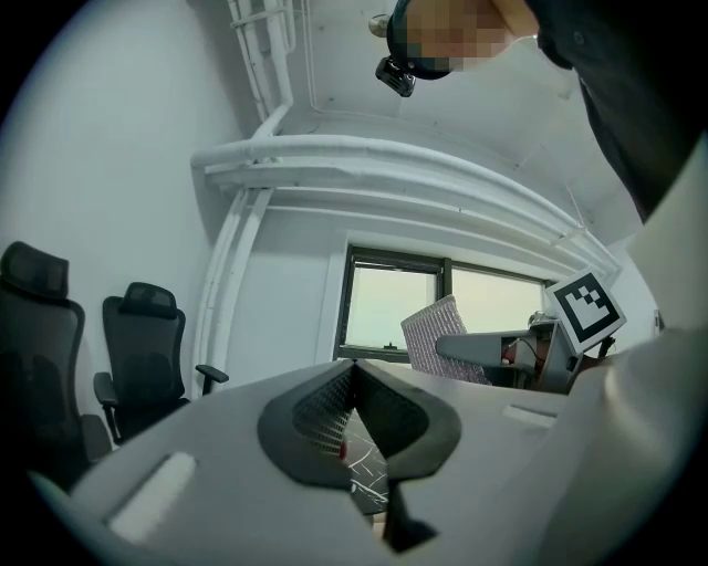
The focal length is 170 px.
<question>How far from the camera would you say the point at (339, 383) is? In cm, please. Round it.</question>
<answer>About 9 cm</answer>
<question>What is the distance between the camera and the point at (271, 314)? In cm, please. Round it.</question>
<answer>About 104 cm</answer>
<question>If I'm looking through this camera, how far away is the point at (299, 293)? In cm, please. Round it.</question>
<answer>About 108 cm</answer>
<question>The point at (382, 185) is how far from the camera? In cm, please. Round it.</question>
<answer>About 94 cm</answer>
